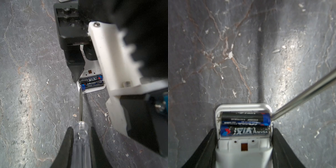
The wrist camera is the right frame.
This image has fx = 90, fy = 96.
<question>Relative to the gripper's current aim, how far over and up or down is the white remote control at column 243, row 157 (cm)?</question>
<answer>left: 0.0 cm / down: 0.5 cm</answer>
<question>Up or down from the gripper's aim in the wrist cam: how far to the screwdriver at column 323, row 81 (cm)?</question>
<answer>up: 4.7 cm</answer>
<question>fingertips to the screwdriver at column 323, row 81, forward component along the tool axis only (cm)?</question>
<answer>1.8 cm</answer>
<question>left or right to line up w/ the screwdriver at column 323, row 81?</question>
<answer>right</answer>
